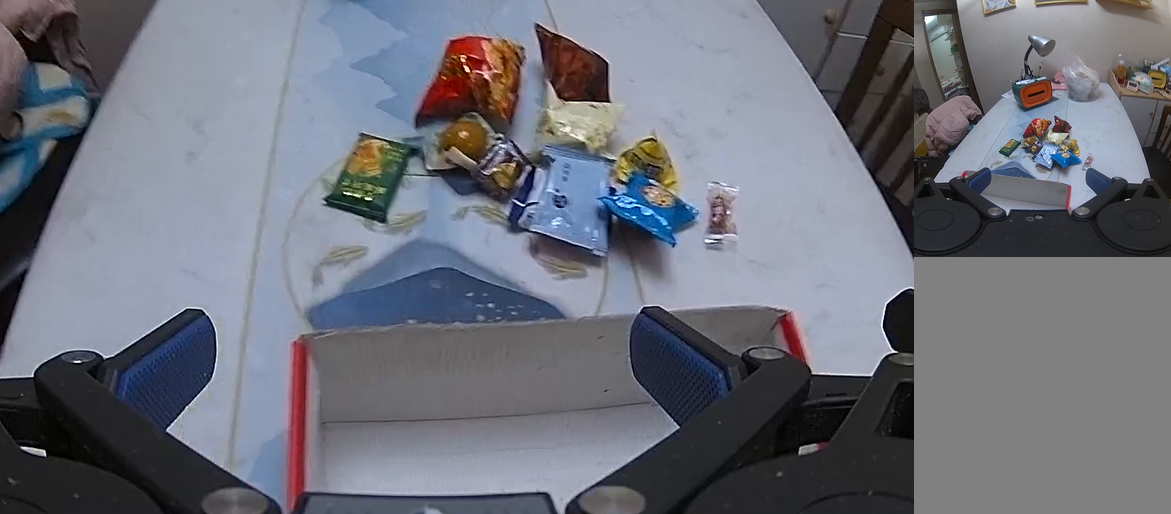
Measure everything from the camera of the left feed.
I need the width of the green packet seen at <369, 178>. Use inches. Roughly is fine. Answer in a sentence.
From the image, the width of the green packet seen at <369, 178> is estimated at 2 in.

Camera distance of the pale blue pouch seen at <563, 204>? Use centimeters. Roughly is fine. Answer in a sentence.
The pale blue pouch seen at <563, 204> appears at a camera distance of 49 cm.

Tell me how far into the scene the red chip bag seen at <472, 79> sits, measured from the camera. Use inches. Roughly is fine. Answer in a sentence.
The red chip bag seen at <472, 79> has a depth from the camera of 22 in.

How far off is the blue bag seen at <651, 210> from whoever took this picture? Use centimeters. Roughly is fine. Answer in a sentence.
The blue bag seen at <651, 210> sits 47 cm from the camera.

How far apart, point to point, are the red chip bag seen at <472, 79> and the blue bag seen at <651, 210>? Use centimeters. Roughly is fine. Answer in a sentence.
The red chip bag seen at <472, 79> and the blue bag seen at <651, 210> sit about 19 cm from each other.

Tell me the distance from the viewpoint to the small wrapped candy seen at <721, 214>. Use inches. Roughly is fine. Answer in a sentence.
From the lens, the small wrapped candy seen at <721, 214> is about 20 in away.

